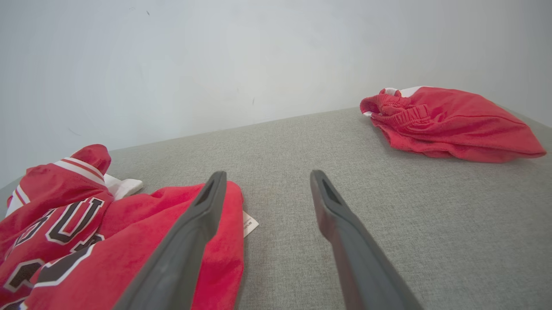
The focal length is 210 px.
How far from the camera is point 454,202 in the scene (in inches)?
7.08

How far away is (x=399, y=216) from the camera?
178mm

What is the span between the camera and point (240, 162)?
0.286m

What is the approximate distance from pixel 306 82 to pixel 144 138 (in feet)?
1.593

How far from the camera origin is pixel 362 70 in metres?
0.507

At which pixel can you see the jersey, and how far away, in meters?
(89, 233), 0.192 meters

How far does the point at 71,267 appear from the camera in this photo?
0.127 meters

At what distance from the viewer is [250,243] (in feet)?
0.599

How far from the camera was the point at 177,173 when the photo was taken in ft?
0.952

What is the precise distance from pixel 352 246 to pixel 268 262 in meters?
0.117

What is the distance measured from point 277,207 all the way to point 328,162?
0.087m

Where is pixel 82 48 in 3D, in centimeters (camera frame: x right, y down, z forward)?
(-46.7, -25.7, 48.7)

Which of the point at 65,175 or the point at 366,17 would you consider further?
the point at 366,17

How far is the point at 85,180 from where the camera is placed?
0.221 metres

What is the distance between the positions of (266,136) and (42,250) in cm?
27.5

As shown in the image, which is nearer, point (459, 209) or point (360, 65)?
point (459, 209)

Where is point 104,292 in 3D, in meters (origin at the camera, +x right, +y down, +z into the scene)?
(-0.102, 0.083, 0.121)

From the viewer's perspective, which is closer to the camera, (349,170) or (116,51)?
(349,170)
